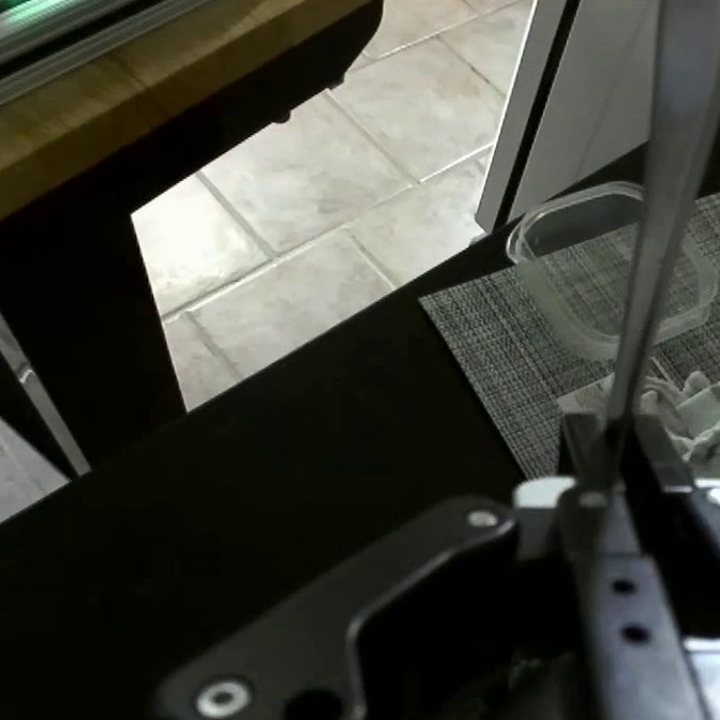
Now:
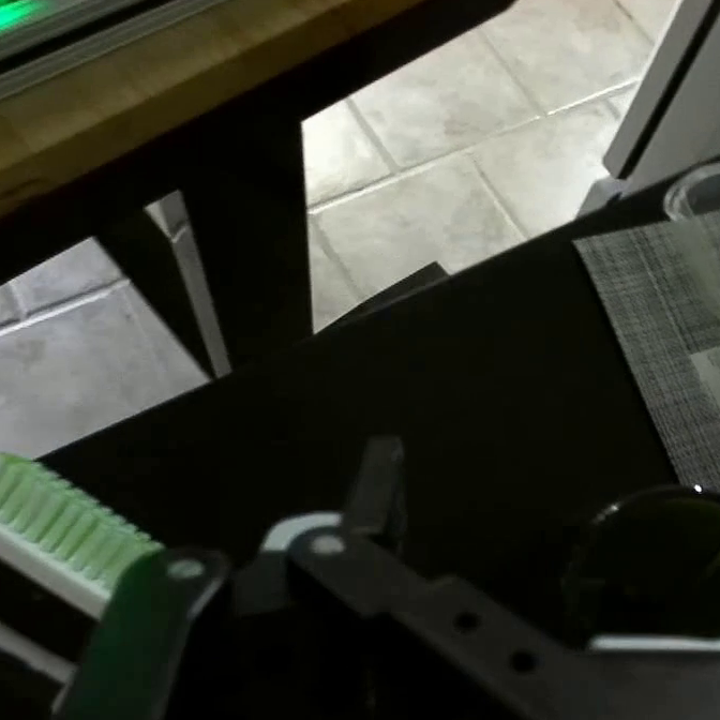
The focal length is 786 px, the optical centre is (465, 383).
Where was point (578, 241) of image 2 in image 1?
[423, 299]
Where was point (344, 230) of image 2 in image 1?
[226, 324]
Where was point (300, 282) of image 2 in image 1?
[170, 383]
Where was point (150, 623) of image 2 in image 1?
on the gripper
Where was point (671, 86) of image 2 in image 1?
[525, 138]
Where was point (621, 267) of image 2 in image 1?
[472, 319]
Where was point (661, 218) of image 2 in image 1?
[507, 263]
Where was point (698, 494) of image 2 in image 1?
hidden
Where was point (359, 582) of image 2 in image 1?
on the gripper
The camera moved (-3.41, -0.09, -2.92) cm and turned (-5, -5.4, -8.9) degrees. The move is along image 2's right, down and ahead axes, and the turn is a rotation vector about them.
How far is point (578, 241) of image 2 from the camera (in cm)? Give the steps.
In image 1: (423, 299)
Lens distortion: small
With the camera's turn undone = (423, 299) rotated by (5, 5.4, 8.9) degrees = (516, 229)
Disparity in x = 516 - 578 = -62 px
Pixels from centre = 516 - 465 = 51 px
Depth = (focal length · move right - pixels from centre · move ahead) / disparity = (786 · (-3.41) - 51 · (-2.92)) / (-62) = (-2680.26 - (-148.92)) / (-62) = -2531.34 / (-62) = 40.8 cm
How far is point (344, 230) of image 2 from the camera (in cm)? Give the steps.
In image 1: (226, 324)
Lens distortion: small
With the camera's turn undone = (226, 324) rotated by (5, 5.4, 8.9) degrees = (319, 226)
Disparity in x = 319 - 344 = -25 px
Pixels from centre = 319 - 465 = -146 px
Depth = (focal length · move right - pixels from centre · move ahead) / disparity = (786 · (-3.41) - (-146) · (-2.92)) / (-25) = (-2680.26 - 426.32) / (-25) = -3106.58 / (-25) = 124.3 cm
